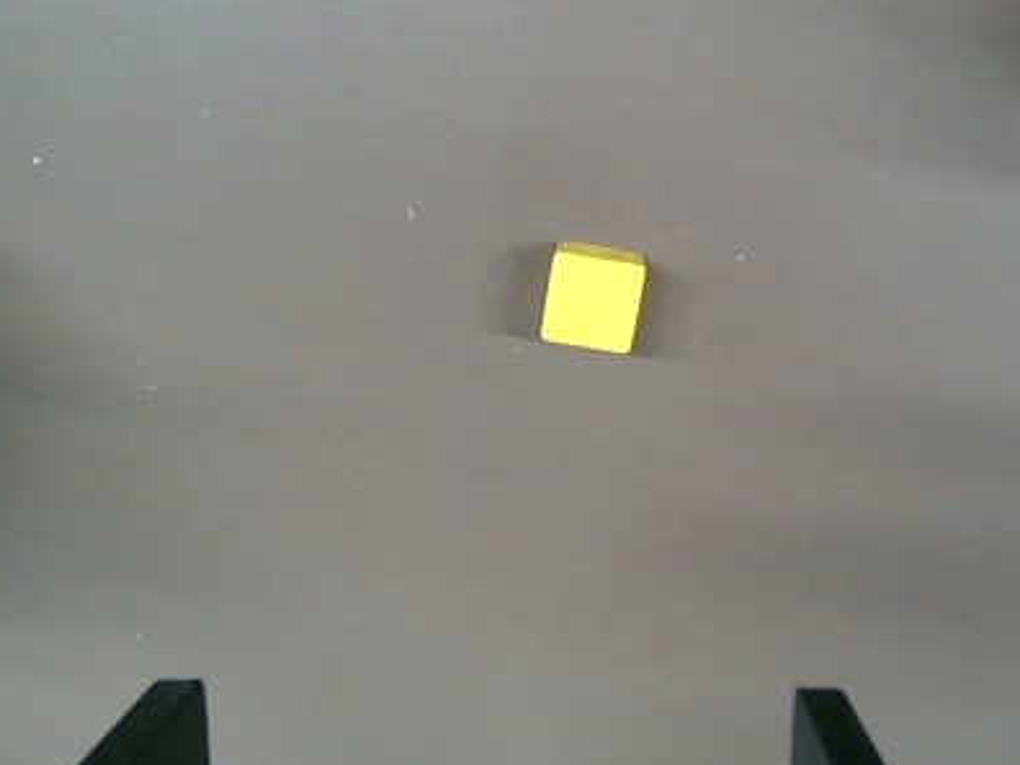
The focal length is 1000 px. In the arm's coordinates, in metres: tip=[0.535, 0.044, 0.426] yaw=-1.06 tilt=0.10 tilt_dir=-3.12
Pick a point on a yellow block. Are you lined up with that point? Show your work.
Yellow block: pixel (596, 287)
Going straight down, the gripper lands at: (581, 317)
Error right in the picture: about 0.008 m
Error up in the picture: about 0.016 m
Picture right, in the arm's axes = (cos(yaw), sin(yaw)) = (cos(-1.06), sin(-1.06)) = (0.489, -0.872)
Picture up, in the arm's axes = (-sin(yaw), cos(yaw)) = (0.872, 0.489)
Move = error right * picture right + error up * picture up = 0.008 * (0.489, -0.872) + 0.016 * (0.872, 0.489) = (0.018, 0.001) m
Goal = tip + move = (0.535, 0.044) + (0.018, 0.001) = (0.553, 0.045) m
Length of the move = sqrt(0.018^2 + 0.001^2) = 0.018 m
Lined up (within 0.02 m)? 0.018 < 0.02, so yes
